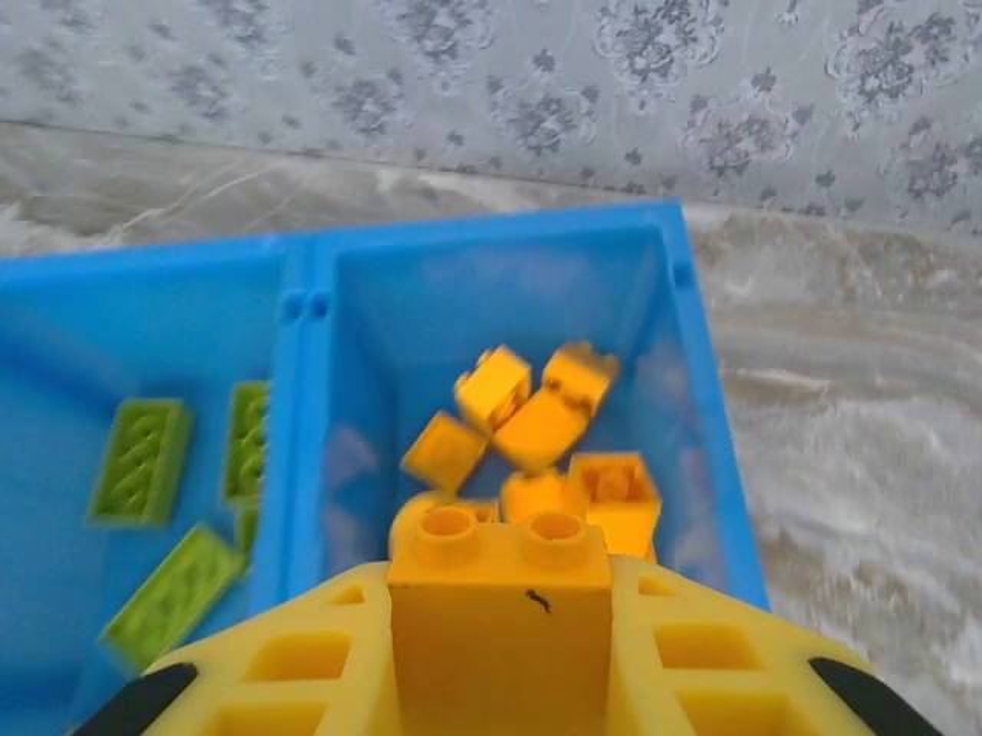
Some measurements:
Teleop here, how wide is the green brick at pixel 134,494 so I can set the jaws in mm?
37 mm
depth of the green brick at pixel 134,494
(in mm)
307 mm
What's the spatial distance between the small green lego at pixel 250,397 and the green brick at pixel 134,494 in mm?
76 mm
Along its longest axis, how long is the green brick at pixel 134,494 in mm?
65 mm
